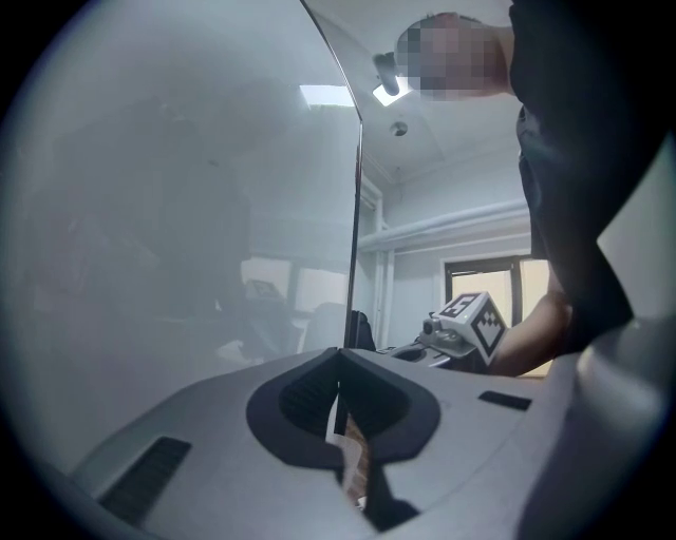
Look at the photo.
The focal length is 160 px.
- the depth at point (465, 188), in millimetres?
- Estimated at 1603 millimetres.
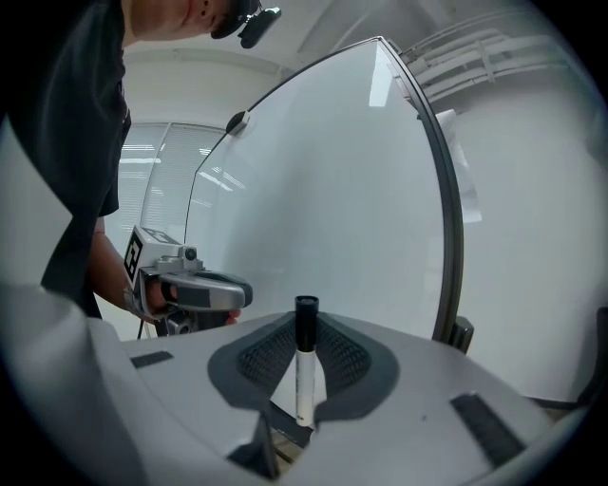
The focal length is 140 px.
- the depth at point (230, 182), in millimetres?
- Estimated at 424 millimetres.
